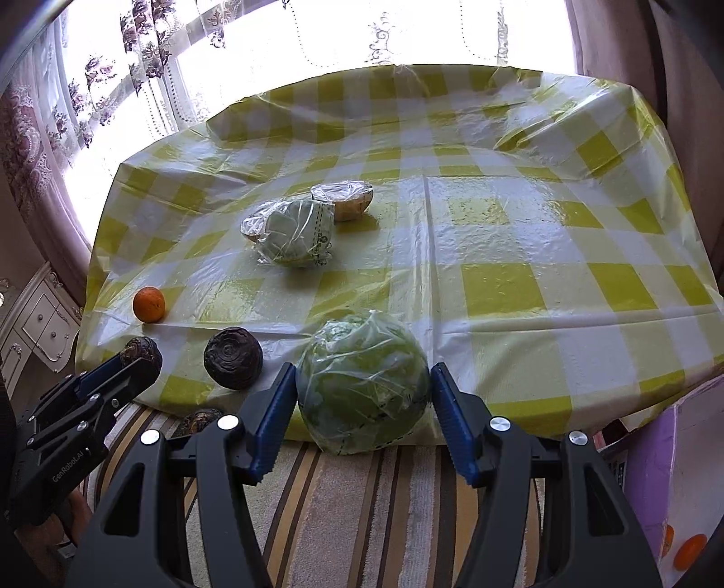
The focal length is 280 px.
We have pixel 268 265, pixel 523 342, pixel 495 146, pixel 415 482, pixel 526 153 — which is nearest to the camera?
pixel 415 482

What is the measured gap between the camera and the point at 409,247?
0.228m

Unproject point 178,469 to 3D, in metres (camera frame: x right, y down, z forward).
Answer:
(-0.056, 0.051, 0.058)

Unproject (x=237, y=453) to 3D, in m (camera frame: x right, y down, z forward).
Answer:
(-0.037, 0.045, 0.066)

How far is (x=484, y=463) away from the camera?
0.209 feet

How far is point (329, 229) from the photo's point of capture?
0.218 m

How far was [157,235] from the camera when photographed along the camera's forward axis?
362 millimetres

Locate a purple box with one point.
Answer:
(669, 461)

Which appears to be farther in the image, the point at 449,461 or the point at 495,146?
the point at 495,146

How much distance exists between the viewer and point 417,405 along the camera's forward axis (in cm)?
10.1

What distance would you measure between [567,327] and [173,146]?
0.696 m

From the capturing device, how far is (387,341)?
0.105 meters

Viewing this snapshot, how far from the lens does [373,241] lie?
245 millimetres

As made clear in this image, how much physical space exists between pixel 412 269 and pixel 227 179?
0.423 m

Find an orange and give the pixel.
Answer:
(690,549)

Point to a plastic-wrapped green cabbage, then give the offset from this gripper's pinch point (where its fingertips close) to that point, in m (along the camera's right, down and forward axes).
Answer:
[362,384], offset (-0.002, -0.007, -0.035)

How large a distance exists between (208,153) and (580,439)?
68.6cm

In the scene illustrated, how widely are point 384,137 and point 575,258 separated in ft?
1.366

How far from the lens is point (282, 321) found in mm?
197

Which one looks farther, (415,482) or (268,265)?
(268,265)
